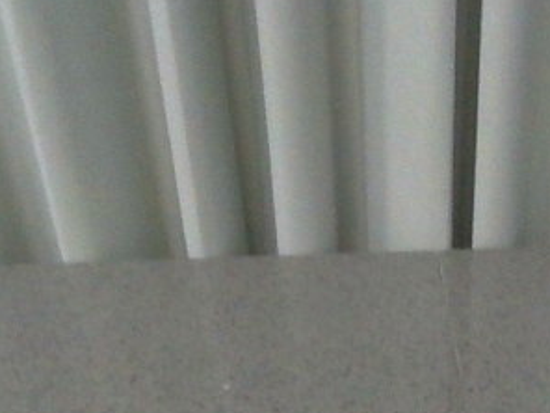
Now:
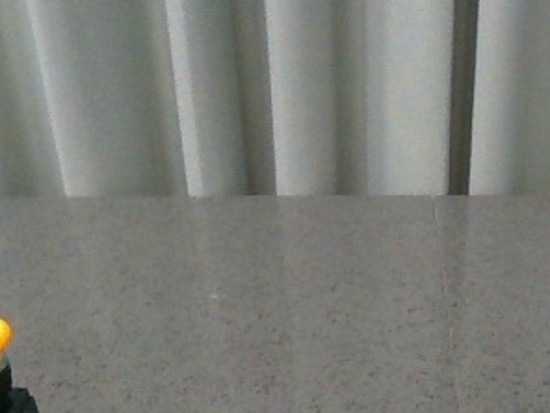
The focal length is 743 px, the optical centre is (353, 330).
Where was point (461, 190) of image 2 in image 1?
[464, 242]
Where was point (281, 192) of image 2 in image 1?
[283, 251]
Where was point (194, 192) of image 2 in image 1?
[194, 253]
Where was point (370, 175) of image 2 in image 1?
[372, 227]
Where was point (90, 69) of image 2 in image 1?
[83, 134]
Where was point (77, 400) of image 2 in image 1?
out of view
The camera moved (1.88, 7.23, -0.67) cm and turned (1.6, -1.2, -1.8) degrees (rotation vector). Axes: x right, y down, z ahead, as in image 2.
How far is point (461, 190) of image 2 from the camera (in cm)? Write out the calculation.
In image 1: (464, 242)
Lens distortion: small
Corrected for the turn = (464, 242) rotated by (-1.6, 1.2, 1.8) degrees = (482, 266)
Disparity in y = 266 - 190 = 76 px
Pixels from centre = 266 - 330 = -64 px
Depth = (focal length * move down - pixels from centre * move ahead) / disparity = (743 * 7.23 - (-64) * (-0.67)) / 76 = (5371.89 - 42.88) / 76 = 5329.01 / 76 = 70.1 cm
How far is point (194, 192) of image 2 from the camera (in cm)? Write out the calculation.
In image 1: (194, 253)
Lens distortion: small
Corrected for the turn = (194, 253) rotated by (-1.6, 1.2, 1.8) degrees = (213, 270)
Disparity in y = 270 - 192 = 78 px
Pixels from centre = 270 - 330 = -60 px
Depth = (focal length * move down - pixels from centre * move ahead) / disparity = (743 * 7.23 - (-60) * (-0.67)) / 78 = (5371.89 - 40.2) / 78 = 5331.69 / 78 = 68.4 cm
